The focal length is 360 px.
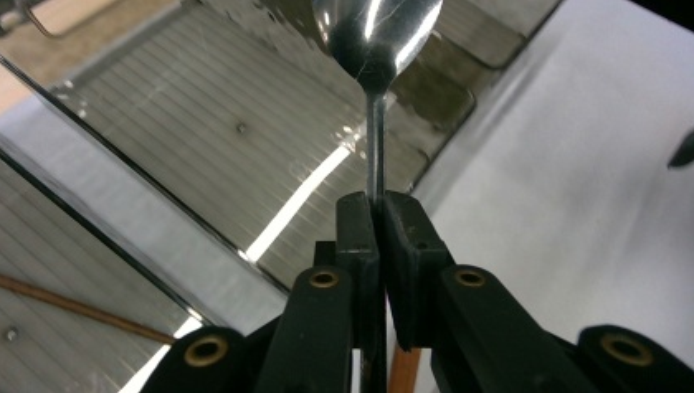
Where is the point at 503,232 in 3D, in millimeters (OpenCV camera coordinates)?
(115, 26, 264)

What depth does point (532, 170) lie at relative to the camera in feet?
0.942

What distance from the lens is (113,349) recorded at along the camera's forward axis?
20.5cm

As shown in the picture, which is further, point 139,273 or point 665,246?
point 665,246

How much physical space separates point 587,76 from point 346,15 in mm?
338

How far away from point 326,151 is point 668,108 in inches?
12.54

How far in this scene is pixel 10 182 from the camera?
23.5 centimetres

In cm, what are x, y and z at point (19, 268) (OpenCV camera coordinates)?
(-20.0, 4.4, 21.6)

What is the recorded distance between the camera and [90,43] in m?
0.270

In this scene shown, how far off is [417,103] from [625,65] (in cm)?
22.1

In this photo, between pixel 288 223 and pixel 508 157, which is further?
pixel 508 157

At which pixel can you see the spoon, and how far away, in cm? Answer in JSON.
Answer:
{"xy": [375, 48], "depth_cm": 8.9}

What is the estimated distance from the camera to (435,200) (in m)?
0.267

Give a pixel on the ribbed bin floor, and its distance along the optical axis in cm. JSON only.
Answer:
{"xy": [209, 139], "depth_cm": 26.5}

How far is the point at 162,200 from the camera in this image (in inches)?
9.58

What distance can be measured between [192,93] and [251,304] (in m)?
0.170

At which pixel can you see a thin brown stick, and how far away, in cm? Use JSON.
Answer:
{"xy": [78, 309], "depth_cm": 20.7}

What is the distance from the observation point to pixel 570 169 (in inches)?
11.50

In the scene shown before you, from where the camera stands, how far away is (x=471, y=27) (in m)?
0.339

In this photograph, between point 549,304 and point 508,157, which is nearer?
point 549,304
